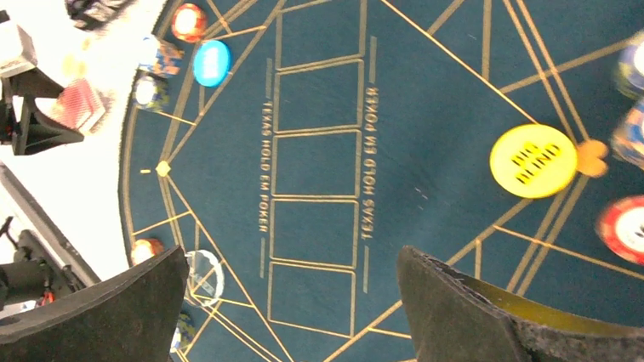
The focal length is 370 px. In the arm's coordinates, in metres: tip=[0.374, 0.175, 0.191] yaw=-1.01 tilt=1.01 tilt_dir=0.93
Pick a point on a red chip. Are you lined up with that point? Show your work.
Red chip: at (624, 223)
Spot straight below the gripper: (403, 235)
Gap right in the picture ≈ 0.138 m
Gap up in the picture ≈ 0.010 m
Picture right, in the arm's axes = (cos(yaw), sin(yaw)) = (cos(-1.01), sin(-1.01)) = (0.532, -0.847)
Picture up, in the arm's axes = (-sin(yaw), cos(yaw)) = (0.847, 0.532)
Move = gap right × picture right + gap up × picture up = 0.138 × (0.532, -0.847) + 0.010 × (0.847, 0.532) = (0.082, -0.112) m
Goal = tip + move = (0.374, 0.175) + (0.082, -0.112) = (0.456, 0.063) m
Distance to move = √(0.082² + (-0.112)²) = 0.139 m
Lined up (within 0.02 m)? 0.139 ≥ 0.02, so no
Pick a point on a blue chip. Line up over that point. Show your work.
Blue chip: at (213, 59)
Spot straight below the gripper: (403, 235)
Gap right in the picture ≈ -0.199 m
Gap up in the picture ≈ 0.190 m
Picture right, in the arm's axes = (cos(yaw), sin(yaw)) = (cos(-1.01), sin(-1.01)) = (0.532, -0.847)
Picture up, in the arm's axes = (-sin(yaw), cos(yaw)) = (0.847, 0.532)
Move = gap right × picture right + gap up × picture up = -0.199 × (0.532, -0.847) + 0.190 × (0.847, 0.532) = (0.055, 0.270) m
Goal = tip + move = (0.374, 0.175) + (0.055, 0.270) = (0.429, 0.445) m
Distance to move = √(0.055² + 0.270²) = 0.276 m
Lined up before moving (within 0.02 m)? 0.276 ≥ 0.02, so no
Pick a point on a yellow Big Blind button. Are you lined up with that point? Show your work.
Yellow Big Blind button: at (533, 156)
Spot straight below the gripper: (403, 235)
Gap right in the picture ≈ 0.093 m
Gap up in the picture ≈ 0.056 m
Picture right, in the arm's axes = (cos(yaw), sin(yaw)) = (cos(-1.01), sin(-1.01)) = (0.532, -0.847)
Picture up, in the arm's axes = (-sin(yaw), cos(yaw)) = (0.847, 0.532)
Move = gap right × picture right + gap up × picture up = 0.093 × (0.532, -0.847) + 0.056 × (0.847, 0.532) = (0.097, -0.049) m
Goal = tip + move = (0.374, 0.175) + (0.097, -0.049) = (0.471, 0.126) m
Distance to move = √(0.097² + (-0.049)²) = 0.109 m
Lined up (within 0.02 m)? 0.109 ≥ 0.02, so no
